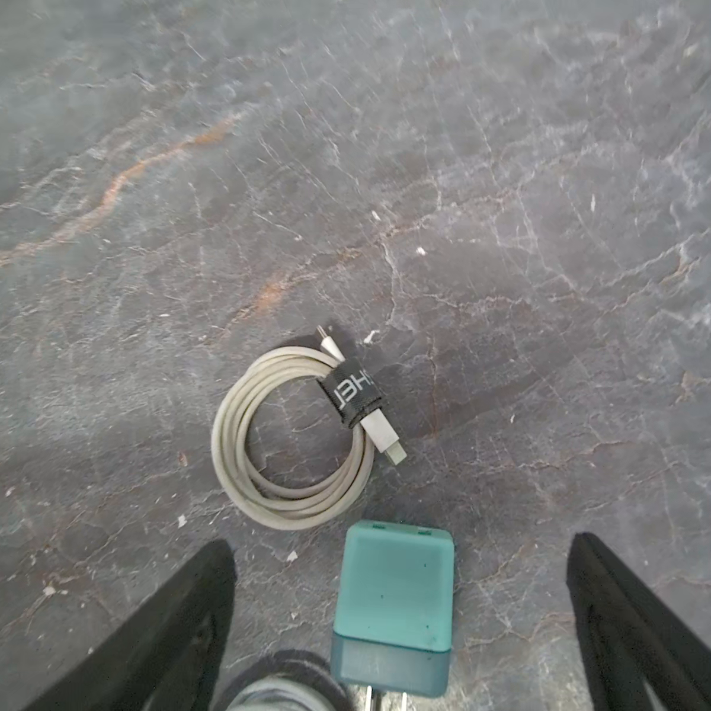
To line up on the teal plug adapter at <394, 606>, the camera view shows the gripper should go down.
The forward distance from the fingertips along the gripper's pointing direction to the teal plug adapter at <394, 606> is 24 mm.
